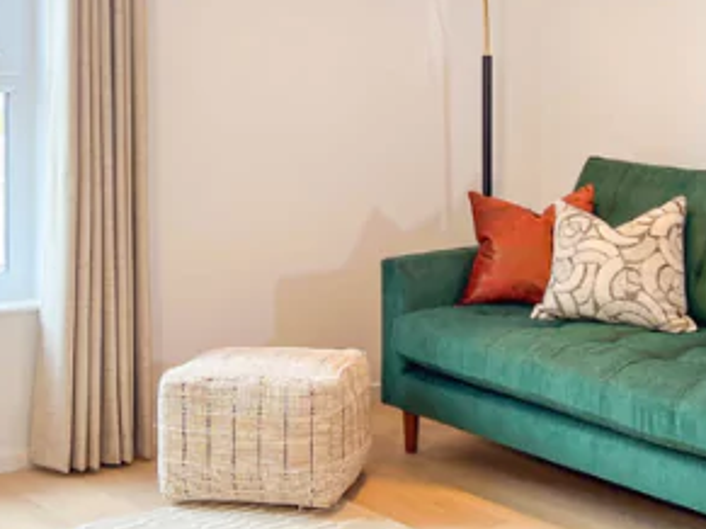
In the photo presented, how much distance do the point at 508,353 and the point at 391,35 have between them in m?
1.54

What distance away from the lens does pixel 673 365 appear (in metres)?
3.91

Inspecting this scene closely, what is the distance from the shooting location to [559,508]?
14.1 ft

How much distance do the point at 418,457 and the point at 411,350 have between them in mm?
403

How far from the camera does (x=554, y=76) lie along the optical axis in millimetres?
5355

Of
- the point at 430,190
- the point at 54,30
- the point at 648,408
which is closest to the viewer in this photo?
the point at 648,408

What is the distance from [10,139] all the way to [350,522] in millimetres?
1507

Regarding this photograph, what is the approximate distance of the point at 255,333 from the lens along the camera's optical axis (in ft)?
16.8

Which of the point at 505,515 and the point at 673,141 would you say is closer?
the point at 505,515

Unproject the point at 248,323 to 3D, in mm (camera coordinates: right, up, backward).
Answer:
(-331, -189, -5100)

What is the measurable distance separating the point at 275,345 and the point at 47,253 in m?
0.92

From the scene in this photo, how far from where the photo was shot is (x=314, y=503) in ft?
13.7

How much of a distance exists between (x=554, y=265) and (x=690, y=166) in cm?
67

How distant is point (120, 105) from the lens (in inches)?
179

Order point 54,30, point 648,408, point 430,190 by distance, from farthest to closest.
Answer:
point 430,190 > point 54,30 > point 648,408

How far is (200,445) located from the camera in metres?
4.18

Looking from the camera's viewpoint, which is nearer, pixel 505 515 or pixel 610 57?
pixel 505 515

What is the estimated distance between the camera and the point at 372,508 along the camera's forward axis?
429 cm

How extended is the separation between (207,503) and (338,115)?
1526 millimetres

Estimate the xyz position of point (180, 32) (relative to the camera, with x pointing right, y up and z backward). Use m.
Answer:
(-0.52, 0.69, -4.84)

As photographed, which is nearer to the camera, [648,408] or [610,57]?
[648,408]

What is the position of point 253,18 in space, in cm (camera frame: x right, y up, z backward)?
(-31, 76, -501)

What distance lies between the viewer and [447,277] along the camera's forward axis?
4746mm
